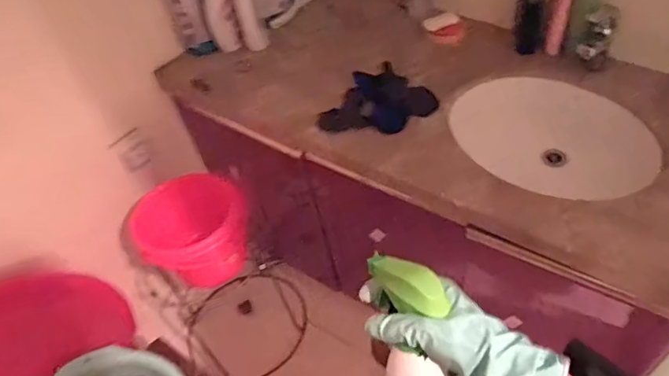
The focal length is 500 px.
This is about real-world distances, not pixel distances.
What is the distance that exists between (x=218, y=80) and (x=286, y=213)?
1.736 feet

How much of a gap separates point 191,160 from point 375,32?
2.026 feet

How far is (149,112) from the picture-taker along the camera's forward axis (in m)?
1.38

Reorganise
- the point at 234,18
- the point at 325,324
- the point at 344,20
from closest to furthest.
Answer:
the point at 234,18 → the point at 344,20 → the point at 325,324

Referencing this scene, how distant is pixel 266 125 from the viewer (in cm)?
120.3

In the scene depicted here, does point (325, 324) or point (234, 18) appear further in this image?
point (325, 324)

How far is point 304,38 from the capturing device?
1.30 metres

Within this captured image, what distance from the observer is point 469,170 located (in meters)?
0.91

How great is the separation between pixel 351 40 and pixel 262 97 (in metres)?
0.27

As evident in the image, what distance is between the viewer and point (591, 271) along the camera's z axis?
801 mm

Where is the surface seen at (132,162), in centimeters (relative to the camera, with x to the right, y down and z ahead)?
(-49.8, -6.7, 137.6)

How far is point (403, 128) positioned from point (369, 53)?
0.32 metres

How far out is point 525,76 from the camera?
1.16 meters

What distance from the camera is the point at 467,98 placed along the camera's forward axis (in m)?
1.27

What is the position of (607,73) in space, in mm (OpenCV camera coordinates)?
(625, -264, 1047)

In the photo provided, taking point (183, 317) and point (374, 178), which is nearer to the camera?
point (374, 178)

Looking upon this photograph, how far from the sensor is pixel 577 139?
109.7cm

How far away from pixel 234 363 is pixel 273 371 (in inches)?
4.96

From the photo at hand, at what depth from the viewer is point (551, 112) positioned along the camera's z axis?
44.23 inches

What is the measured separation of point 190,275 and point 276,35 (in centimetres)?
62.0

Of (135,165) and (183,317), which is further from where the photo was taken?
(183,317)

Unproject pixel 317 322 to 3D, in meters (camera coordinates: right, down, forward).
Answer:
(-0.043, 0.422, 1.618)

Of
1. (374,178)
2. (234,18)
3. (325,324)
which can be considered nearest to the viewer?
(374,178)
